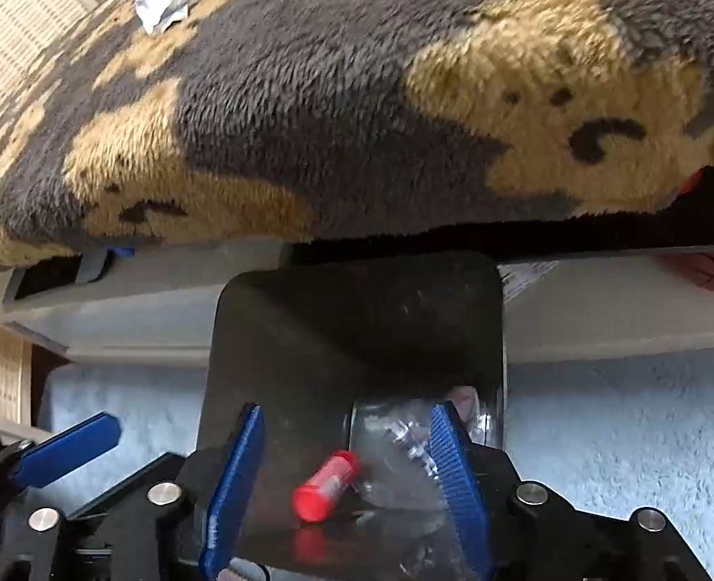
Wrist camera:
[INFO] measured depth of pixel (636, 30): 8.4 centimeters
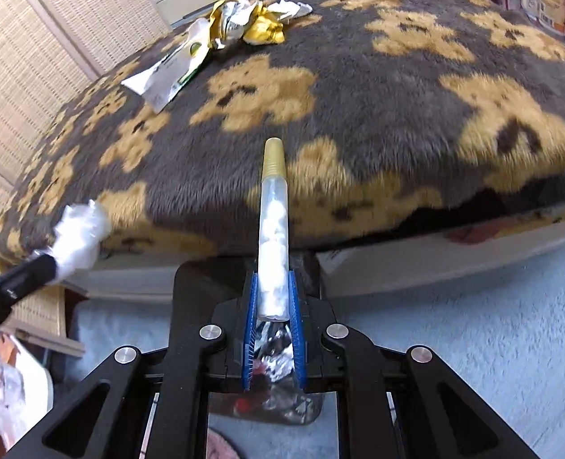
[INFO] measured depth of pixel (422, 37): 18.2 centimeters
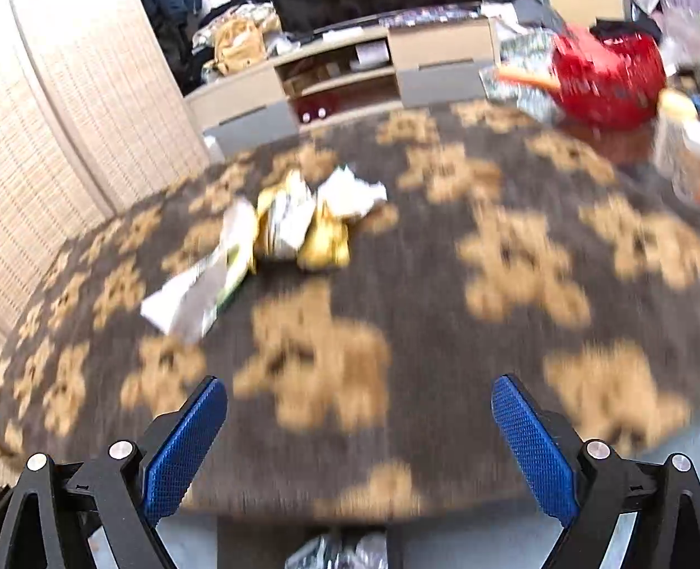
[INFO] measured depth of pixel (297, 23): 137.0 centimeters
